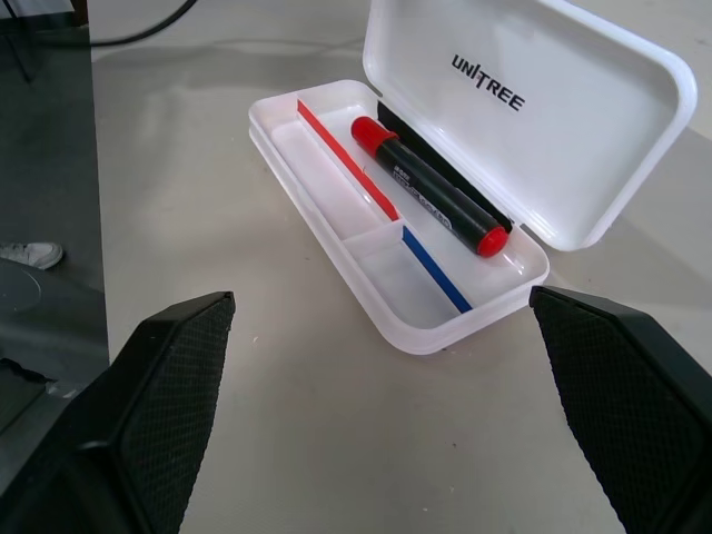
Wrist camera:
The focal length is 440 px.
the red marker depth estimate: 24.3 cm
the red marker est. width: 1.8 cm
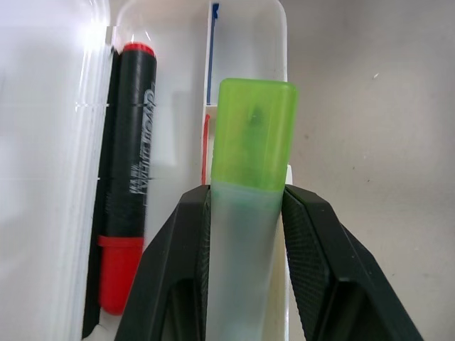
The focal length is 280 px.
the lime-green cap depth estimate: 9.0 cm
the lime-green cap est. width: 2.6 cm
